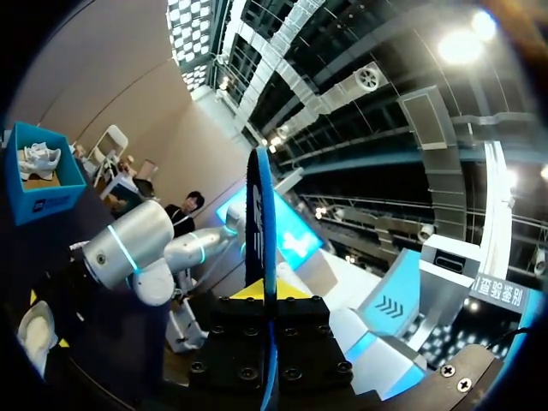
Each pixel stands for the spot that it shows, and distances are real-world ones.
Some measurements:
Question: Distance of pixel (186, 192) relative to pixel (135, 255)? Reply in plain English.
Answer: The segment joining pixel (135, 255) and pixel (186, 192) has a length of 201 centimeters.

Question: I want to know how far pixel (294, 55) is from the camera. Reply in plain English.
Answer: The camera sees pixel (294, 55) at a depth of 368 centimeters.

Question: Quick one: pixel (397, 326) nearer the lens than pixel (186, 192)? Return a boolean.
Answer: true

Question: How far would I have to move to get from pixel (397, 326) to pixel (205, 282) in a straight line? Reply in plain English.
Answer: The real-world distance between pixel (397, 326) and pixel (205, 282) is approximately 222 centimeters.

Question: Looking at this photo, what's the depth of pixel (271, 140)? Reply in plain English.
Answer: Pixel (271, 140) lies at roughly 721 centimeters from the camera.

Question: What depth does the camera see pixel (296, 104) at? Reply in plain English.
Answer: From where the picture was taken, pixel (296, 104) is about 507 centimeters away.

